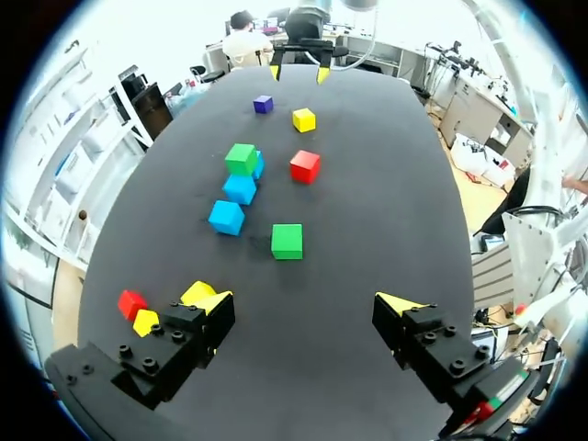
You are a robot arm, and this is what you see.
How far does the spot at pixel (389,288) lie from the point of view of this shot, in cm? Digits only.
19.6

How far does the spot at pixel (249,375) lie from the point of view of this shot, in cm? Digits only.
15.4

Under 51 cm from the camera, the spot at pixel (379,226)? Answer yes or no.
yes

